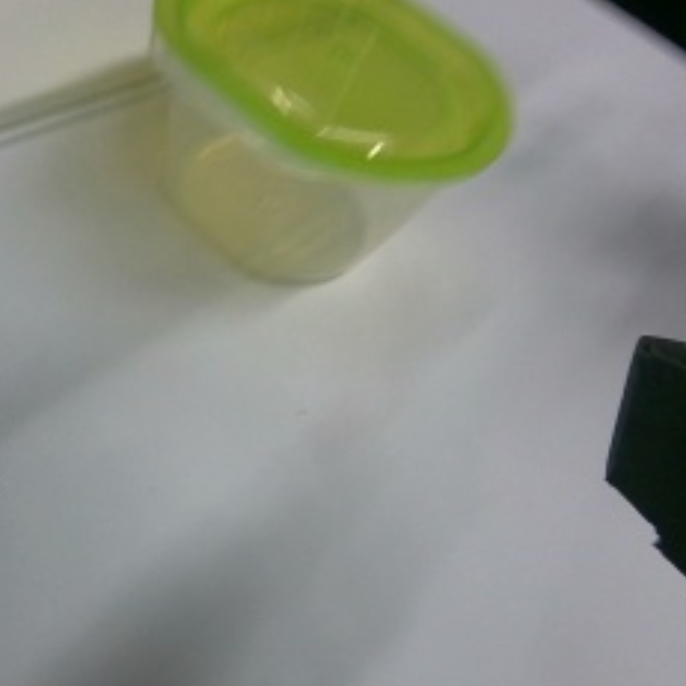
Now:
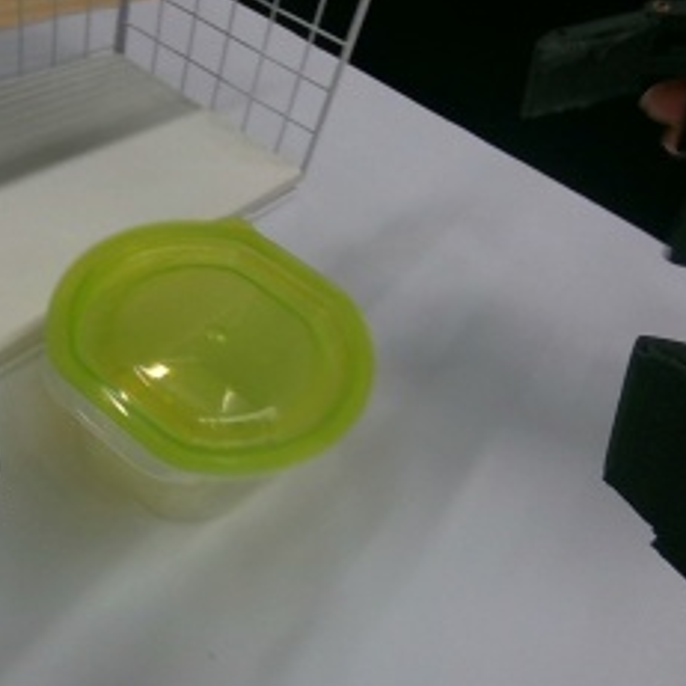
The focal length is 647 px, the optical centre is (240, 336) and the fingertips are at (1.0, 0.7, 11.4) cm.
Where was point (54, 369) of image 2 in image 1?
[166, 45]
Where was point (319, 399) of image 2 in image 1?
[445, 134]
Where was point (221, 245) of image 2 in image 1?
out of view
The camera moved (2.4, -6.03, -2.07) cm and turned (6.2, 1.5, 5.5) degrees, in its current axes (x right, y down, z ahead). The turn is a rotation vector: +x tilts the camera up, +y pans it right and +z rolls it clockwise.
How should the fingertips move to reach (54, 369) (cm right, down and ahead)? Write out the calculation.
In image 1: (166, 45)
Lens distortion: small
With the camera's turn undone = (166, 45) rotated by (-6.2, -1.5, -5.5) degrees = (129, 133)
Parallax in y = 133 − 369 = -236 px
Pixels from centre = 133 − 336 = -203 px
Depth = (focal length × move down − pixels from centre × move ahead) / parallax = (647 × (-6.03) − (-203) × (-2.07)) / (-236) = (-3901.41 − 420.21) / (-236) = -4321.62 / (-236) = 18.3 cm
Right of the camera = (x − centre x) × depth / focal length = (54 − 240) × 18.3 / 647 = -5.3 cm
Down from the camera = (y − centre y) × depth / focal length = (369 − 336) × 18.3 / 647 = 0.9 cm
Offset = (right, down, depth) − fingertips = (-5.3, 0.9, 18.3) − (1.0, 0.7, 11.4) = (-6.3, 0.2, 6.9) cm
Would closing now pinch that exact spot? no
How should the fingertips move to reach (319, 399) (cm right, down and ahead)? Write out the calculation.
In image 1: (445, 134)
Lens distortion: small
With the camera's turn undone = (445, 134) rotated by (-6.2, -1.5, -5.5) degrees = (405, 193)
Parallax in y = 193 − 399 = -206 px
Pixels from centre = 193 − 336 = -143 px
Depth = (focal length × move down − pixels from centre × move ahead) / parallax = (647 × (-6.03) − (-143) × (-2.07)) / (-206) = (-3901.41 − 296.01) / (-206) = -4197.42 / (-206) = 20.4 cm
Right of the camera = (x − centre x) × depth / focal length = (319 − 240) × 20.4 / 647 = 2.5 cm
Down from the camera = (y − centre y) × depth / focal length = (399 − 336) × 20.4 / 647 = 2.0 cm
Offset = (right, down, depth) − fingertips = (2.5, 2.0, 20.4) − (1.0, 0.7, 11.4) = (1.5, 1.3, 9.0) cm
Would closing now pinch that exact spot? no
